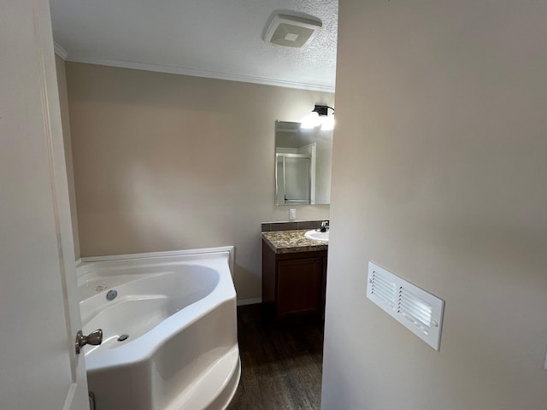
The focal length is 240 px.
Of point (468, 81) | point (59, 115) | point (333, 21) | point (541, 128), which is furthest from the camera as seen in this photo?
point (333, 21)

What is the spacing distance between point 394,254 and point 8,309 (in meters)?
0.93

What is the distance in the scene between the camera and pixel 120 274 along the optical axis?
7.45ft

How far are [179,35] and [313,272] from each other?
220 centimetres

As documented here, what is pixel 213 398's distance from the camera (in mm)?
1469

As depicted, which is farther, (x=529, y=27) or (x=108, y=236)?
(x=108, y=236)

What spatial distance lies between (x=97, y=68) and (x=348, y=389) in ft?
9.55

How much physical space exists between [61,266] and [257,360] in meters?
1.77

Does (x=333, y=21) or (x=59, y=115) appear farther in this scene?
(x=333, y=21)

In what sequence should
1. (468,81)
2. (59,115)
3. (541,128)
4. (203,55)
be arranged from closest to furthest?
(541,128), (468,81), (59,115), (203,55)

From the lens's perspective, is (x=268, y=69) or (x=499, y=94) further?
(x=268, y=69)

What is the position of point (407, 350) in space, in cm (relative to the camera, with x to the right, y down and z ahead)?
(42, 46, 76)

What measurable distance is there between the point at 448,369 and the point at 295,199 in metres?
2.19

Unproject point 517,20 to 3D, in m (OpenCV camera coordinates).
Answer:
(0.48, -0.36, 0.47)

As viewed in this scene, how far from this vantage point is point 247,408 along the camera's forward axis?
1.56 meters

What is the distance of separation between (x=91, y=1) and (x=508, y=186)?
208cm

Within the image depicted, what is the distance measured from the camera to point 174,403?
140cm

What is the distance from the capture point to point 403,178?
2.49 ft

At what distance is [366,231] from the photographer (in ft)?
3.09

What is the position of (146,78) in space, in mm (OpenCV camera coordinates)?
(-1153, -1153, 2197)

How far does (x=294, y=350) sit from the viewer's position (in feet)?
6.82

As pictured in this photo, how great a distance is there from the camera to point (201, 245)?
252cm

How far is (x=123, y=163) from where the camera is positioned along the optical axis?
222 cm
